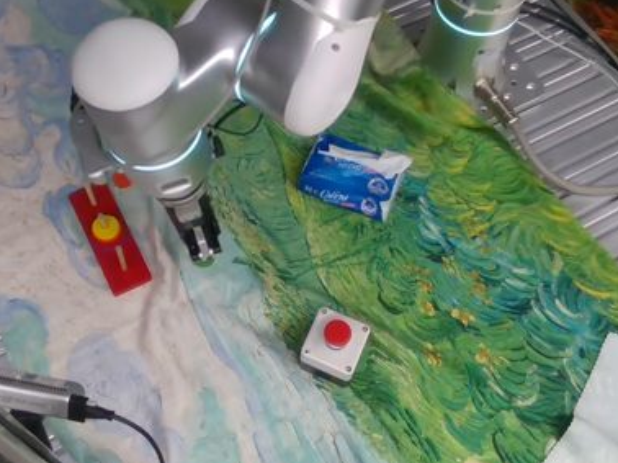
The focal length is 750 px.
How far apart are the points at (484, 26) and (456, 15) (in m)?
0.043
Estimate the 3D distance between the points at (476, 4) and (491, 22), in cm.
4.1
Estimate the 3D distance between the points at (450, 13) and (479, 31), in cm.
4.9
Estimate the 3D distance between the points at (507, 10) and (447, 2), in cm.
8.5
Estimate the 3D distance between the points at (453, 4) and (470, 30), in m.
0.047
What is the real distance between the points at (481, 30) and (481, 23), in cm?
1.3
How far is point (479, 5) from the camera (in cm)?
103.7
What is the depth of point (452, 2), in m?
1.063
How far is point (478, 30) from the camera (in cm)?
107.7
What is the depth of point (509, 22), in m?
1.079
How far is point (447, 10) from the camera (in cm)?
108.3
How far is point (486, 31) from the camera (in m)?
1.079
